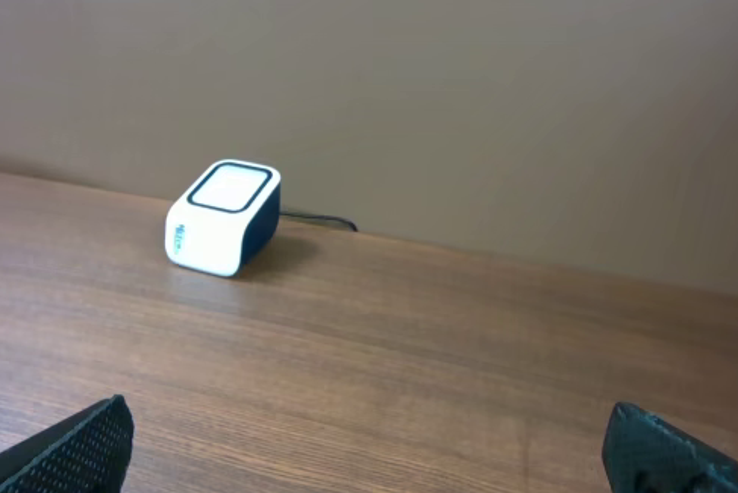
What distance is the white barcode scanner from the camera at? (in cm) Just the number.
Answer: 49.5
What gripper opening do I need for the white barcode scanner? (in cm) Just the number.
Answer: 10.9
